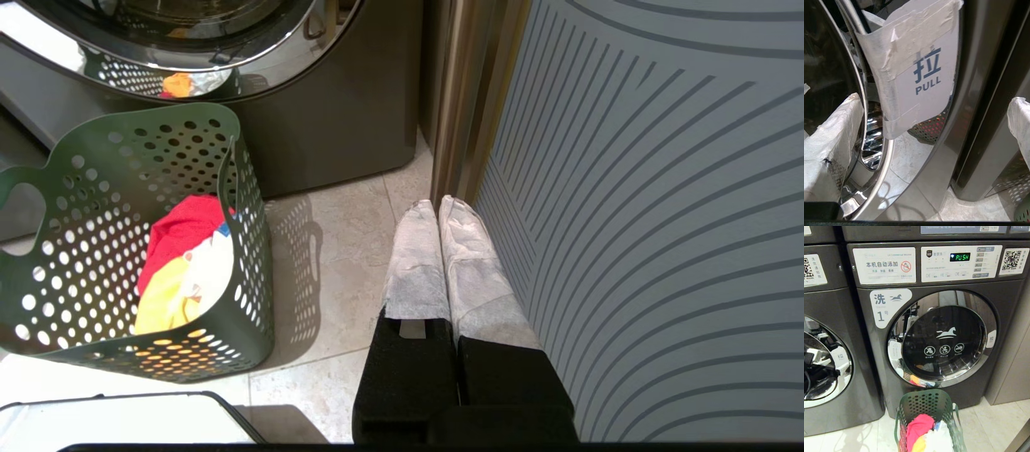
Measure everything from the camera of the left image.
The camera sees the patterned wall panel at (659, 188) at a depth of 20.8 cm.
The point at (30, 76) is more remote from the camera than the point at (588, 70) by 33.0 cm.
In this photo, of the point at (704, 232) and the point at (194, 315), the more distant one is the point at (194, 315).
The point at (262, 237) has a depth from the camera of 70.0 cm.
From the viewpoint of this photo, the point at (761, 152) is 15.5 cm away.
